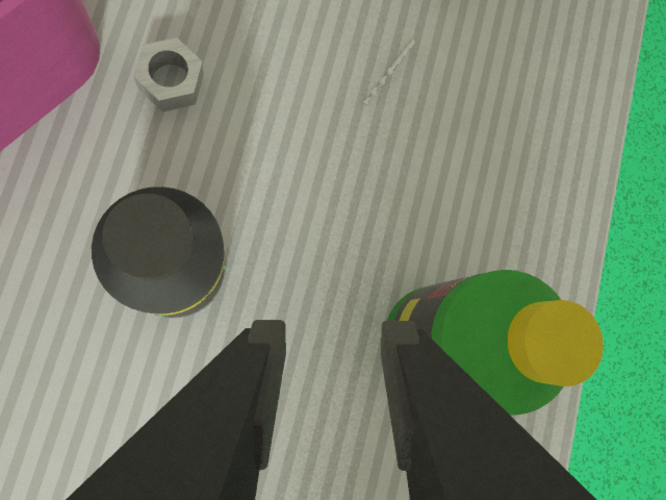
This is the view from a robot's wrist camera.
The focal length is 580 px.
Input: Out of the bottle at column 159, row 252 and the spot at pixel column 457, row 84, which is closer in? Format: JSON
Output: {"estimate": "bottle at column 159, row 252"}
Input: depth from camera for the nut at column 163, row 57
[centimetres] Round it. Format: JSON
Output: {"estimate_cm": 32}
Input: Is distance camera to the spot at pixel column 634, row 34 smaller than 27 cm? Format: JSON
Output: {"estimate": false}
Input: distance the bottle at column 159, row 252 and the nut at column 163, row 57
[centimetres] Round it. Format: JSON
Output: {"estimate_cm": 16}
